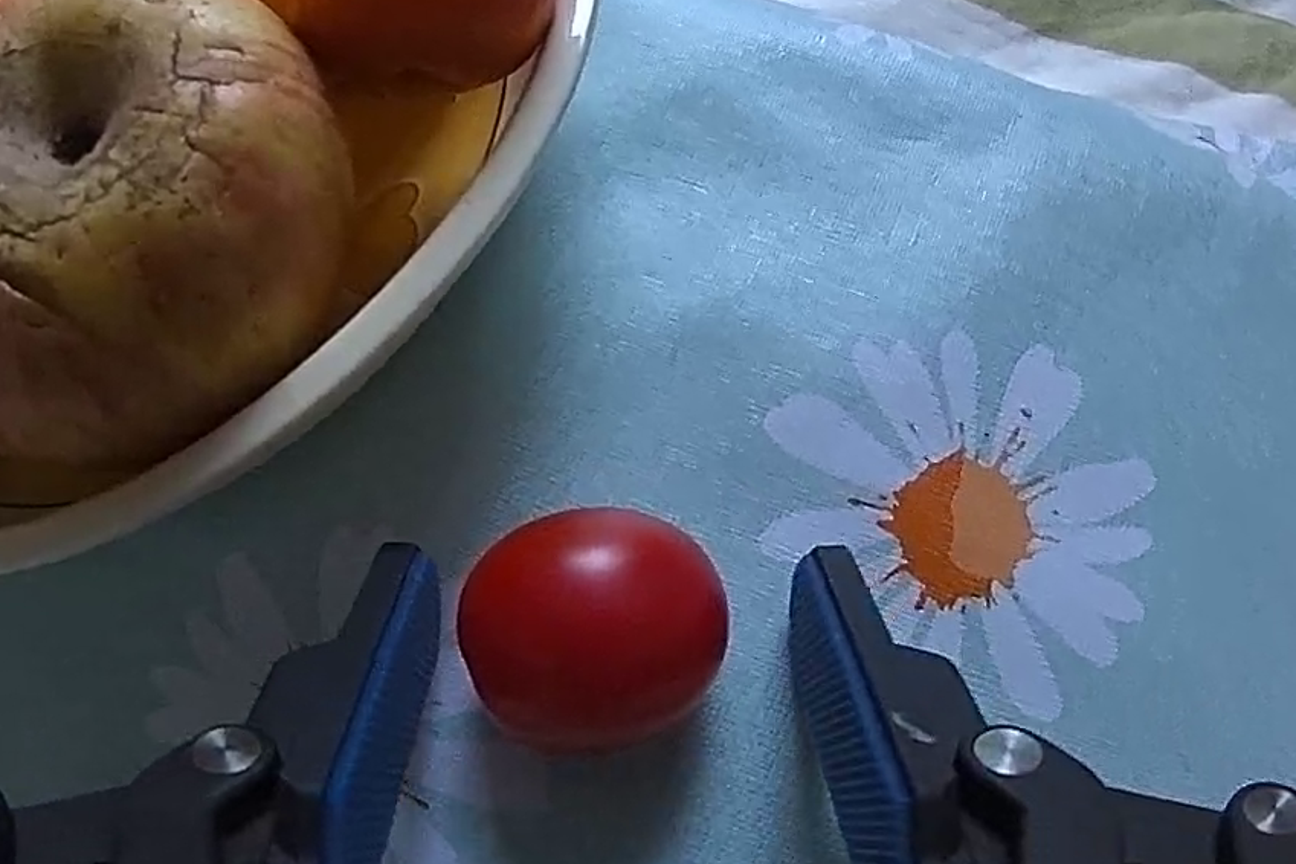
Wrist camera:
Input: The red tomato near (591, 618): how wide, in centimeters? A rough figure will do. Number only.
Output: 3
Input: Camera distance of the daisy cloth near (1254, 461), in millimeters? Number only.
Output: 127
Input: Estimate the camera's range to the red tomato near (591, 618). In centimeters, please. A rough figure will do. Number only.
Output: 10
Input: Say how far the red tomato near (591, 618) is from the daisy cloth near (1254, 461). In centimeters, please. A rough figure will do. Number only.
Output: 11
